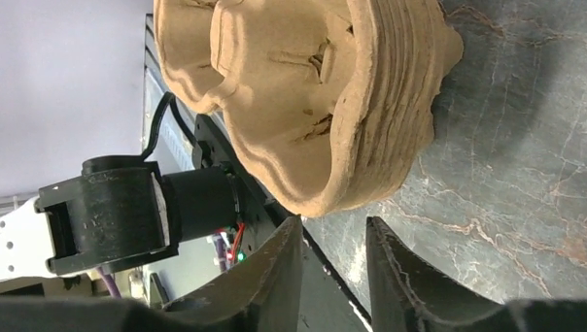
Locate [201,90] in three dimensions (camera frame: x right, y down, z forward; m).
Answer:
(-0.053, -0.044, 0.255)

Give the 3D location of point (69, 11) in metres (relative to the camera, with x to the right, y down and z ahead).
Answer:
(-0.268, -0.187, 0.543)

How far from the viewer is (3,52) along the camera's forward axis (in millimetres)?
539

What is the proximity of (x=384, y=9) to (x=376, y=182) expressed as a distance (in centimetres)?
6.3

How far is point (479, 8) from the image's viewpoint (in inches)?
6.92

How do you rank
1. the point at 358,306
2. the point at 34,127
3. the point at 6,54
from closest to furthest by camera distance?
the point at 358,306 → the point at 6,54 → the point at 34,127

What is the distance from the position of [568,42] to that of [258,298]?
0.483 ft

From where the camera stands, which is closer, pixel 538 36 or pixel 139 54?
pixel 538 36

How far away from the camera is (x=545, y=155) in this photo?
159 mm

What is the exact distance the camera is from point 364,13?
0.128m

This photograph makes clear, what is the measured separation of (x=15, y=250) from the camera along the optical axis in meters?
0.336

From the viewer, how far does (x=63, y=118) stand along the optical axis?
2.053 feet

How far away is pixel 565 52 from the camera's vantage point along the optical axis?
14.8 centimetres

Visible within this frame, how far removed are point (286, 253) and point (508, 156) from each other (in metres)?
0.119

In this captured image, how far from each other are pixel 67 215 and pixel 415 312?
1.068 ft

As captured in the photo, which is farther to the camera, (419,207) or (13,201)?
(13,201)

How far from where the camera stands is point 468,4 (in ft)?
0.590

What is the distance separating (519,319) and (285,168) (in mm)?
161

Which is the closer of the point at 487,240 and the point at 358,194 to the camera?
the point at 358,194

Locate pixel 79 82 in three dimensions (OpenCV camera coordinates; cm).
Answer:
(-28.7, -11.3, 60.2)

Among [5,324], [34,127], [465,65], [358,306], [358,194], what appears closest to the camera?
[5,324]

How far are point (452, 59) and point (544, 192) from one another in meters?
0.070

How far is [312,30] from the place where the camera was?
20.6cm
